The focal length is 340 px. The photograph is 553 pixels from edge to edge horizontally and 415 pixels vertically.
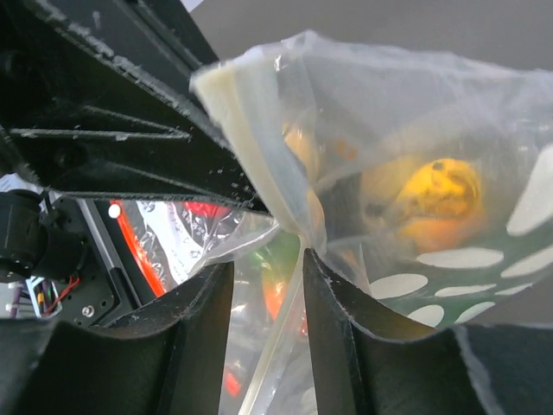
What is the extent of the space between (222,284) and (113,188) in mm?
46

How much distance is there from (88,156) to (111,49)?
0.048 meters

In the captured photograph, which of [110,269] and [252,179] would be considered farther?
[110,269]

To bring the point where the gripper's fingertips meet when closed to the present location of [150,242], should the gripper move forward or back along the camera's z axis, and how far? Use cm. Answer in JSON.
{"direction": "forward", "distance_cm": 22.5}

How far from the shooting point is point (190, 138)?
0.296ft

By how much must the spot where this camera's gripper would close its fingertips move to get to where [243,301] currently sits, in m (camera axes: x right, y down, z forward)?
(-0.029, 0.070, 0.187)

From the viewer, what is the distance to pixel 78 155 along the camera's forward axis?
0.107m

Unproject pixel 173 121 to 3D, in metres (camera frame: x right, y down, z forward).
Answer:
(-0.026, -0.023, 0.087)

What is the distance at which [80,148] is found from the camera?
10.6 centimetres

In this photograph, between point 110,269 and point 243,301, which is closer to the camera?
point 243,301

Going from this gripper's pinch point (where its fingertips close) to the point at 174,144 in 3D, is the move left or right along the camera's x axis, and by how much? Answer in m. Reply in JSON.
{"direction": "left", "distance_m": 0.025}

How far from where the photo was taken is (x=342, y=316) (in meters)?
0.079

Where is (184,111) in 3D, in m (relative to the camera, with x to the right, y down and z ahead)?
(-0.023, -0.024, 0.083)

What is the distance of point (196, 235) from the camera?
1.164 ft

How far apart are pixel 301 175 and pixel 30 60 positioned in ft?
0.260

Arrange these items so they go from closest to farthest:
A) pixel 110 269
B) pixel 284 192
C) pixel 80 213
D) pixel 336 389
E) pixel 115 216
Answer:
pixel 336 389
pixel 284 192
pixel 115 216
pixel 110 269
pixel 80 213

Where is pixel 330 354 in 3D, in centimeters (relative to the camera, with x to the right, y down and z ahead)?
(1.3, 3.4, 8.1)

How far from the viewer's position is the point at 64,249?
409mm

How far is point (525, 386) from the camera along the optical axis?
1.20 inches

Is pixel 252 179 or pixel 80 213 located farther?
pixel 80 213

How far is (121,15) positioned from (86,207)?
450mm

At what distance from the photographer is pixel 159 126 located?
3.53 inches

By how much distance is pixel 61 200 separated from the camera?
18.64 inches

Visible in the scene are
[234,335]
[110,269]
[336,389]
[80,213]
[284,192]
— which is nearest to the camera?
[336,389]

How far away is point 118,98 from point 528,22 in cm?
45.2

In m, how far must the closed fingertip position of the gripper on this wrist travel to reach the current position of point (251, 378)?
0.247

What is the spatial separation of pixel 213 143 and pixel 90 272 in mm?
411
